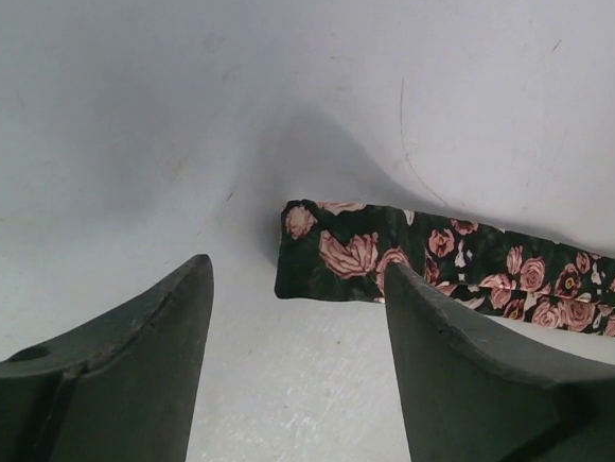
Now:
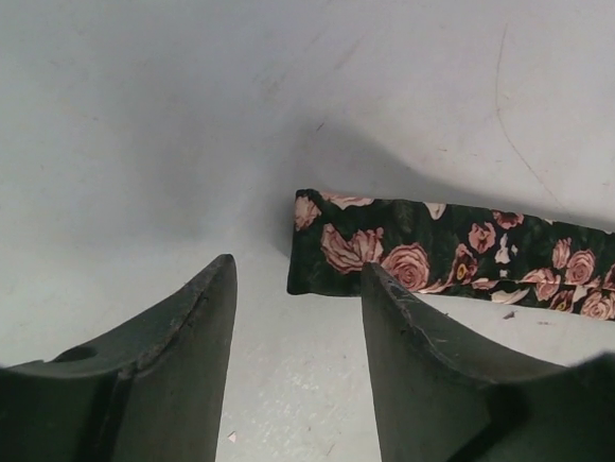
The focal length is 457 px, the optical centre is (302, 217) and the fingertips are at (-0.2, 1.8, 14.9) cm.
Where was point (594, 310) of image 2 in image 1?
[544, 319]
